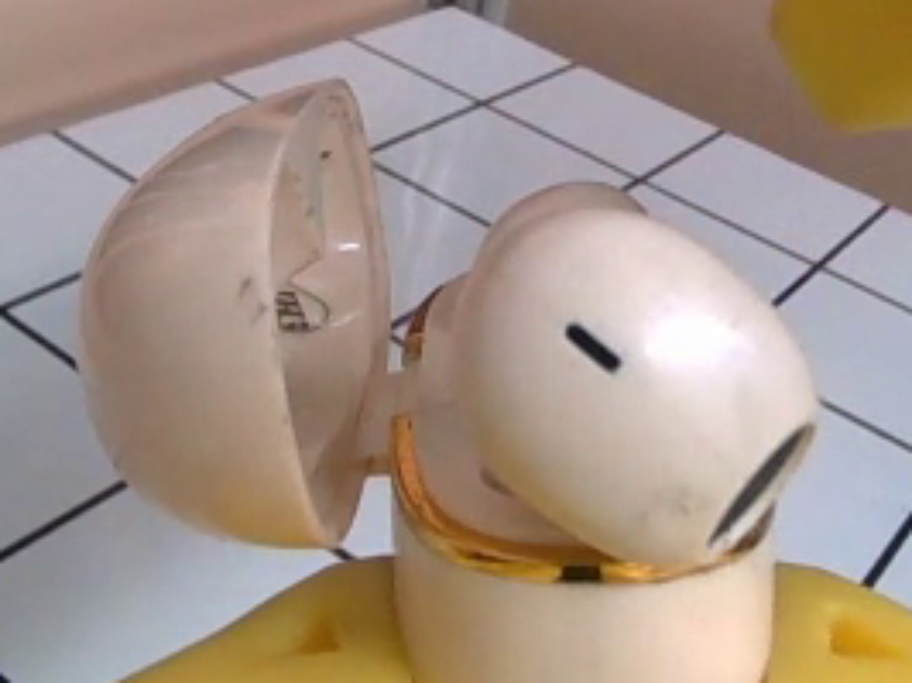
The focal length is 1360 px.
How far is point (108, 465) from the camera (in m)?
0.433
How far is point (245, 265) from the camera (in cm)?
9.1
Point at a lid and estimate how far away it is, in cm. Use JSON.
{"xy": [234, 296], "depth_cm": 9.1}
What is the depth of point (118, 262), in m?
0.093
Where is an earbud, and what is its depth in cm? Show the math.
Location: (639, 399)
Endpoints: (468, 282), (783, 484)
Size in pixels = √((783 − 468)² + (484 − 282)²) = 374 px
True size ≈ 1.9 cm
Depth = focal length × true size ÷ size in pixels = 1360 × 1.9 ÷ 374 = 6.9 cm
